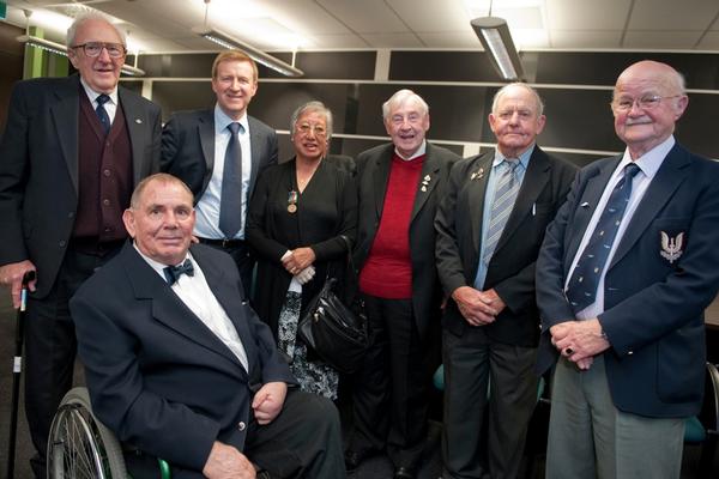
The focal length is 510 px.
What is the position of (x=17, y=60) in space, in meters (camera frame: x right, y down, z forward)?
(-5.53, -2.89, 8.20)

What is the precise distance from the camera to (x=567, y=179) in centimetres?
204

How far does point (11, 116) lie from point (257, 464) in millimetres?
1570

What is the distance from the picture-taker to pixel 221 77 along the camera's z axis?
2.48 metres

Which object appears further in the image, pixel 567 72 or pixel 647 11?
pixel 567 72

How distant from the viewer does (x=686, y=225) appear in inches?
57.0

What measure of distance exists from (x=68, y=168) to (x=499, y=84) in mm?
5546

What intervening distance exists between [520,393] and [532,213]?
716mm

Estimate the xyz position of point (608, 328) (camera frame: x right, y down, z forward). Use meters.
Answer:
(0.72, 0.26, 1.48)

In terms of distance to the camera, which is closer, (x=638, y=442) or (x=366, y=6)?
(x=638, y=442)

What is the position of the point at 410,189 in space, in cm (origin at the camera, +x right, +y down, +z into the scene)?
(24, -23, 236)

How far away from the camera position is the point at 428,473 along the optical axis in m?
2.45

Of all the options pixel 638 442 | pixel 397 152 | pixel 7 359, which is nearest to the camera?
pixel 638 442

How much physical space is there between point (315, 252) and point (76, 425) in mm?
1202

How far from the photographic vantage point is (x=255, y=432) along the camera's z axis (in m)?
1.67

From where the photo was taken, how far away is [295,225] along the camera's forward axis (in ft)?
8.13

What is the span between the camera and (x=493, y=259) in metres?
2.03

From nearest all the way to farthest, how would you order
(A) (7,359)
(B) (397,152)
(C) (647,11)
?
(B) (397,152)
(A) (7,359)
(C) (647,11)

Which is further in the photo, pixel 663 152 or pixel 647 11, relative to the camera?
pixel 647 11

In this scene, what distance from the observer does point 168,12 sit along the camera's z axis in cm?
614

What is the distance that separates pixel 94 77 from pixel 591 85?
5.57 meters

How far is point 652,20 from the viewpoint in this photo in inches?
192

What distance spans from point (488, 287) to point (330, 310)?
0.70m
